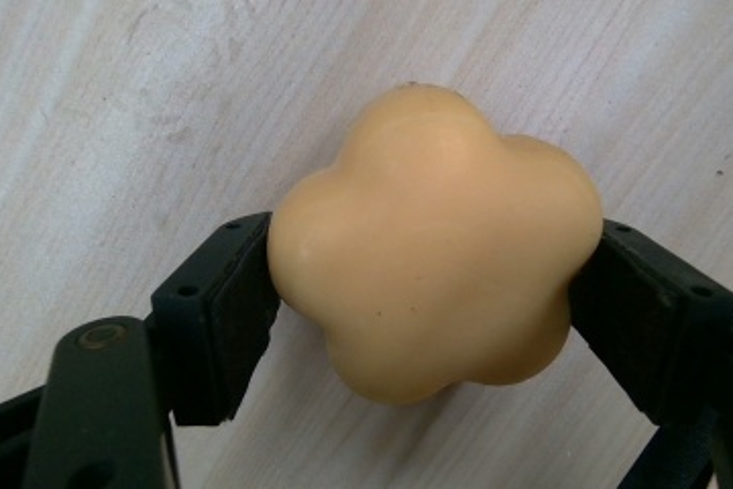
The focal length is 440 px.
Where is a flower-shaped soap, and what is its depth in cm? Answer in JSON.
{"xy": [434, 235], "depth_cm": 7.3}
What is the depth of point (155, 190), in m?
0.11
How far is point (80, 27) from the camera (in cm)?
10.7
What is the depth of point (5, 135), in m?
0.11
